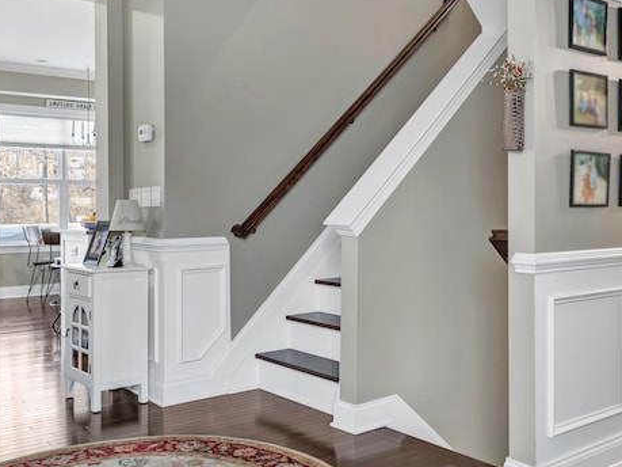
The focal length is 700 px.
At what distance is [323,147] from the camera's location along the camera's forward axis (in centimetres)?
460

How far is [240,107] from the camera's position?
4.31 metres

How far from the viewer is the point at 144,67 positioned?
4.24 meters

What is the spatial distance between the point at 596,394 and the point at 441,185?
1313 millimetres

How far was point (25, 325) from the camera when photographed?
6.77 metres

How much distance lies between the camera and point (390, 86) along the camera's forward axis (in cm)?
492

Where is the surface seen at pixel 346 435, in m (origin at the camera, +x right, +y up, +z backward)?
(0.17, -0.99, -3.45)

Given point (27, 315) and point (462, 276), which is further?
point (27, 315)

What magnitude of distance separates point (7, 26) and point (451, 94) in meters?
4.90

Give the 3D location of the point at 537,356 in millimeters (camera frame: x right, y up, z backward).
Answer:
(907, -491, -2782)

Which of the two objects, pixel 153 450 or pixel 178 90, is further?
pixel 178 90

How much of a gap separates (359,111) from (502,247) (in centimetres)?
175

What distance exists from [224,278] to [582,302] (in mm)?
2140

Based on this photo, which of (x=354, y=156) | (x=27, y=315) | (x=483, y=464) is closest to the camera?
(x=483, y=464)

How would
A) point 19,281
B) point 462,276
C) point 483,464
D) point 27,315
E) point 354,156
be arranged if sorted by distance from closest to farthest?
point 483,464
point 462,276
point 354,156
point 27,315
point 19,281

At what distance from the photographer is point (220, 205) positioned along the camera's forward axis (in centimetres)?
426

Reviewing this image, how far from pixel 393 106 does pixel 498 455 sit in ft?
7.97

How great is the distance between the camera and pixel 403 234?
362 cm

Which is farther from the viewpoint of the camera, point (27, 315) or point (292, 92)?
point (27, 315)

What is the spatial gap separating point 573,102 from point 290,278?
2185 millimetres

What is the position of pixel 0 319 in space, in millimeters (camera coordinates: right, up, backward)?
(-3108, -860, -7105)

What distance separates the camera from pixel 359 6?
4877mm

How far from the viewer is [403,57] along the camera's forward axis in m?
4.79
